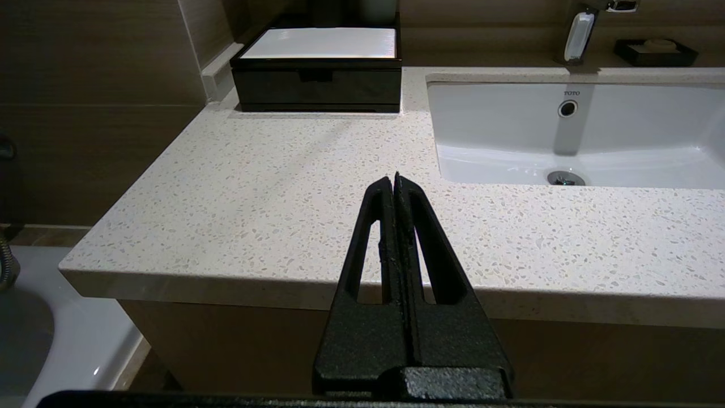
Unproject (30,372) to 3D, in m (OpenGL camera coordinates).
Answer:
(-0.451, -0.221, -0.494)

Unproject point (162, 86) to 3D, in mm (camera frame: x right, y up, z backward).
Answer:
(-283, 172, -514)

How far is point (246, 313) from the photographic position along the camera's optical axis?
32.8 cm

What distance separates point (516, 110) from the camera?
0.61 metres

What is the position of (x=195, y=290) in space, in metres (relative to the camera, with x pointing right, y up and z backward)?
(-0.137, -0.067, -0.299)

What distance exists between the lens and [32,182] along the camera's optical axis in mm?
660

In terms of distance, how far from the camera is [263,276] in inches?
11.17

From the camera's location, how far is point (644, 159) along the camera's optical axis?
62.2 cm

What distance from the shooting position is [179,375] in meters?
0.45

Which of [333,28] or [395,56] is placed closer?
[395,56]

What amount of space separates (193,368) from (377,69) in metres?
0.42

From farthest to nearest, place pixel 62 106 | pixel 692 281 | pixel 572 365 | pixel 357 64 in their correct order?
pixel 62 106
pixel 357 64
pixel 572 365
pixel 692 281

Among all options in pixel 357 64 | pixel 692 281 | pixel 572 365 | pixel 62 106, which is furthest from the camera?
pixel 62 106

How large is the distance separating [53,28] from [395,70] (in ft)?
1.48

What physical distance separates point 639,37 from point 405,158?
543 millimetres

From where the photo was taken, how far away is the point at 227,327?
0.36 metres

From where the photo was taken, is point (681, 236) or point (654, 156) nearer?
point (681, 236)

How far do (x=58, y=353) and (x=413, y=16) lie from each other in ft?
2.45

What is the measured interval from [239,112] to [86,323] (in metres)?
0.38

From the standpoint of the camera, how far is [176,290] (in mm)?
301

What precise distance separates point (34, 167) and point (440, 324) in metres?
0.82

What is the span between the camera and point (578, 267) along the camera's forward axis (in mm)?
279

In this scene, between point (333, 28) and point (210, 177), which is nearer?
point (210, 177)
